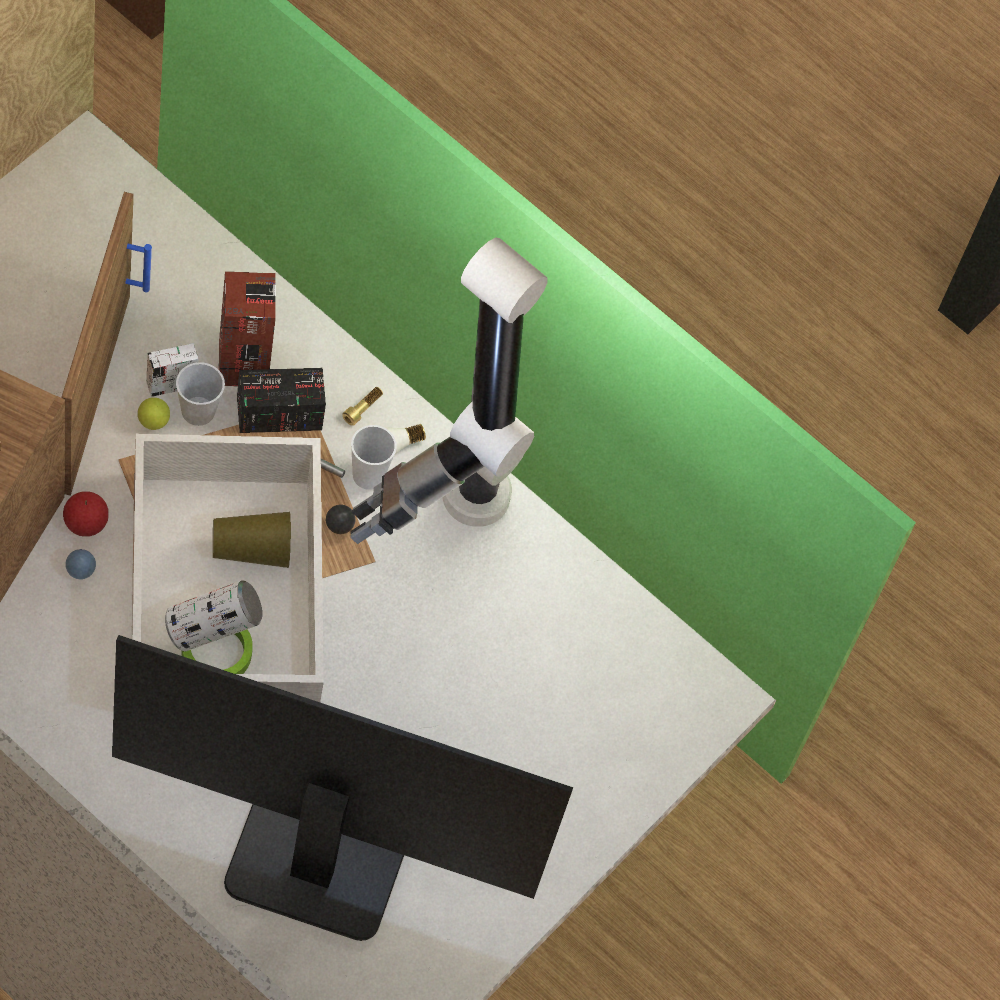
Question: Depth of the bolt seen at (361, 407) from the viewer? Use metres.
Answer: about 4.83m

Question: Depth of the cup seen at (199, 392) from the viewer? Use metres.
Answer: about 4.82m

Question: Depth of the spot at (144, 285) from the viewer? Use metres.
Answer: about 4.79m

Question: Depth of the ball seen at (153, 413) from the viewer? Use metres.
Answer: about 4.76m

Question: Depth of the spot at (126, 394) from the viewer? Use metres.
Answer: about 4.82m

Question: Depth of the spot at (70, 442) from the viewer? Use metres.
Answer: about 4.59m

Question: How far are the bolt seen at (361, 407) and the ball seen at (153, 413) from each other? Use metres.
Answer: about 0.31m

